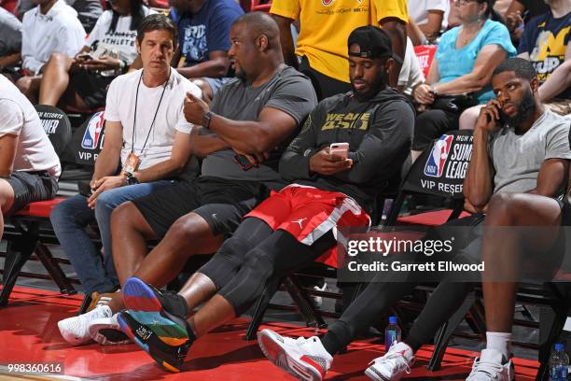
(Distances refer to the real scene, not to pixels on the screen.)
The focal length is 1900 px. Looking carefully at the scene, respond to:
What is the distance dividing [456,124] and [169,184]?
2.41 m

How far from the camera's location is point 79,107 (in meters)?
14.5

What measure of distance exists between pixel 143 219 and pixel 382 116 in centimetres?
134

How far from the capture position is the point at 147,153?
1049 centimetres

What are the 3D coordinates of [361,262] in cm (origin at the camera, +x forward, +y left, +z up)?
(856, -34, -33)

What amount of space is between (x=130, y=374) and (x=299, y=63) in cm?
385

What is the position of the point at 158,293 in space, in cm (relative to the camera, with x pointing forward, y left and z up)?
(787, 53, -43)

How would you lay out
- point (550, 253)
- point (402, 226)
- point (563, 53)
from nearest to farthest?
point (550, 253)
point (402, 226)
point (563, 53)

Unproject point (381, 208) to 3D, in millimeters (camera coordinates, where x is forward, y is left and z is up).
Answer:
(9492, -478, -91)

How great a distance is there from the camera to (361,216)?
346 inches

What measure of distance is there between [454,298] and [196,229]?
1.66m

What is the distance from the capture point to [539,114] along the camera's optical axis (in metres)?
8.36

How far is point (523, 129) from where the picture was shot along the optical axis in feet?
27.5

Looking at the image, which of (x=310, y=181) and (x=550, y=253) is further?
(x=310, y=181)

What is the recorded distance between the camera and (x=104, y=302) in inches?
368

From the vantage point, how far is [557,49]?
1169 centimetres

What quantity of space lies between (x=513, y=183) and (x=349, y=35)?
1.94 m

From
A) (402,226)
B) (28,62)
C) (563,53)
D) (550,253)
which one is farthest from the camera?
(28,62)

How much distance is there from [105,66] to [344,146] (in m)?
5.65

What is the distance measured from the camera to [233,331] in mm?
9555

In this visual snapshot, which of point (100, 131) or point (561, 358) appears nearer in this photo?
point (561, 358)

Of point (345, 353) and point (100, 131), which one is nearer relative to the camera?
point (345, 353)

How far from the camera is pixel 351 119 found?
9.25m
